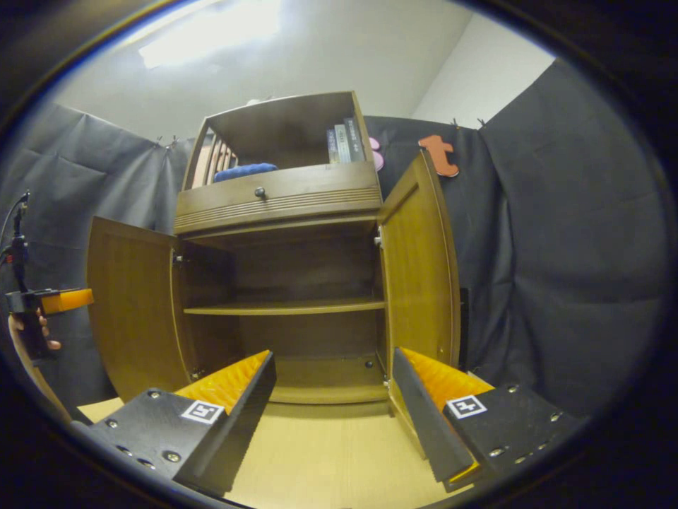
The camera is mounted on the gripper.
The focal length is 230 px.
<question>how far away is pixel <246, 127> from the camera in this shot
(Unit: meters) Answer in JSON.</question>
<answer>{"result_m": 0.780}</answer>
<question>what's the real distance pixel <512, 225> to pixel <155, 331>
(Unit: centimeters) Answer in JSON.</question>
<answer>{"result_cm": 147.8}</answer>
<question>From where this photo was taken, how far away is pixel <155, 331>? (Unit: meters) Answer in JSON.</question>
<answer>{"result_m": 0.391}</answer>
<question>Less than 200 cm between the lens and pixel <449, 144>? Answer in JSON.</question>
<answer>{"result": true}</answer>
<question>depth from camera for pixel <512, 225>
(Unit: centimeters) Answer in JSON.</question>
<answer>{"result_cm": 89.8}</answer>
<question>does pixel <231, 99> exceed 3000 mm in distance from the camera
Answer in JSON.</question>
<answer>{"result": false}</answer>
